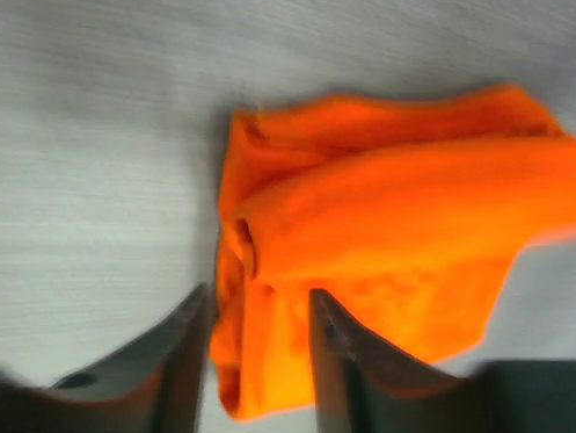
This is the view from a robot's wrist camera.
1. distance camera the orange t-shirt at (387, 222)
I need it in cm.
19
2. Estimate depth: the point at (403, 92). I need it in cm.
23
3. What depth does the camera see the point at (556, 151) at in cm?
22
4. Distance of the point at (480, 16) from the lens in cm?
23
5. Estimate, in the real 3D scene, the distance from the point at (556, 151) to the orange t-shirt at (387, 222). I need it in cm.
9
